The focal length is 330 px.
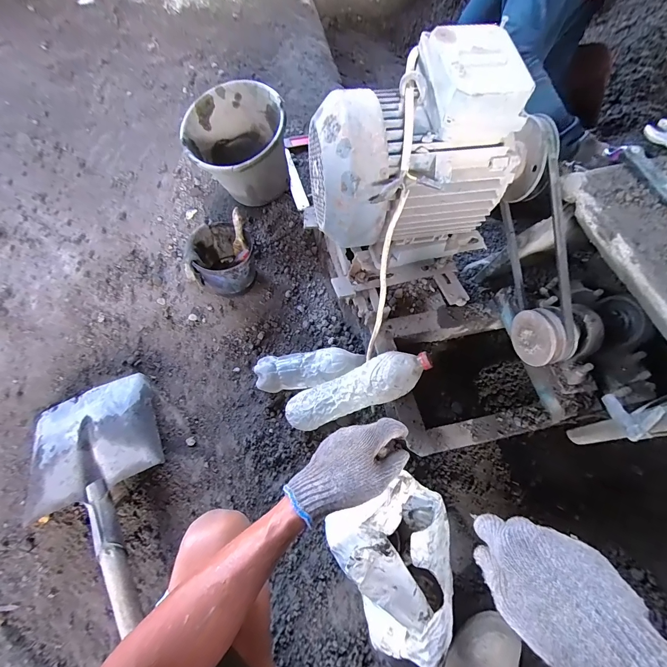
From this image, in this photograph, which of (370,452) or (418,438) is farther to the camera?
(418,438)

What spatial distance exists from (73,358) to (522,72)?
1.018 meters

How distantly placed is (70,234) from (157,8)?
3.929 ft

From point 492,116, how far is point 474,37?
110 mm

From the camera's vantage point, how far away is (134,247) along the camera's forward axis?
3.102 feet

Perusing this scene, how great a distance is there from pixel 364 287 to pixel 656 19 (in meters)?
1.628

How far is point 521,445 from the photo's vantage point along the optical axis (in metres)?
0.793

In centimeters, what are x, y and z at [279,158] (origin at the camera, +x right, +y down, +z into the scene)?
(-14.8, -47.7, 89.0)

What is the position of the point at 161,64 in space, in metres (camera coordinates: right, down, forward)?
(-0.672, -1.048, 1.273)

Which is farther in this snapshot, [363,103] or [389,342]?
[389,342]

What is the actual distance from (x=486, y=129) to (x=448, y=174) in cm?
7.1

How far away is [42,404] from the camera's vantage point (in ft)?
2.406

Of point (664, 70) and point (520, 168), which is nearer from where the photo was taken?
point (520, 168)

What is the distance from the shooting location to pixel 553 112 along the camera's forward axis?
784 millimetres

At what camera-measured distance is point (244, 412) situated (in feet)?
2.428

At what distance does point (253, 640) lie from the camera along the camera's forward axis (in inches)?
14.43

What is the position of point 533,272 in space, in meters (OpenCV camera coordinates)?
(0.502, -0.154, 0.820)

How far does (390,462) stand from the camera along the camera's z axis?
369mm

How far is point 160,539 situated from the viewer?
626mm

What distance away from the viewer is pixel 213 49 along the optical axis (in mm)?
1326

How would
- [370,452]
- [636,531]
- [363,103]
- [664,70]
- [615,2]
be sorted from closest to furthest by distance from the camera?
[370,452], [363,103], [636,531], [664,70], [615,2]

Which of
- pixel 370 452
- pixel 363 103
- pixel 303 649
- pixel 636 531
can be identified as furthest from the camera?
pixel 636 531

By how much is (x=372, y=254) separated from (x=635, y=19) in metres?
1.634
